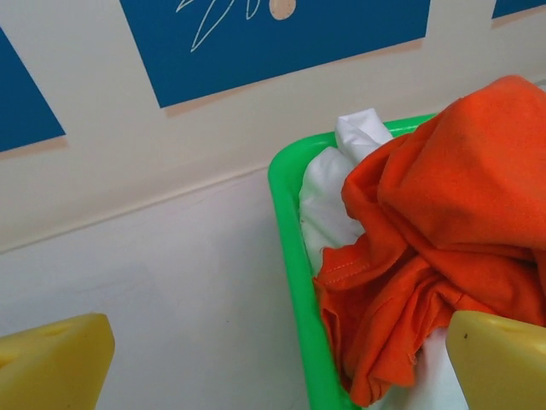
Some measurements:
**Depth-wise, which is further back, pixel x=340, y=96 or pixel x=392, y=133?**
pixel x=340, y=96

**Would you say pixel x=215, y=56 lies more than 0.22 m from where the camera is? True or false?**
true

**Tell me how far into the scene pixel x=347, y=102 sits, measured from the camera. Roughly is fine.**
0.54 m

**Estimate the extra distance from the camera to pixel x=62, y=222 compared with pixel x=98, y=343. Roughly is fine.**
0.40 m

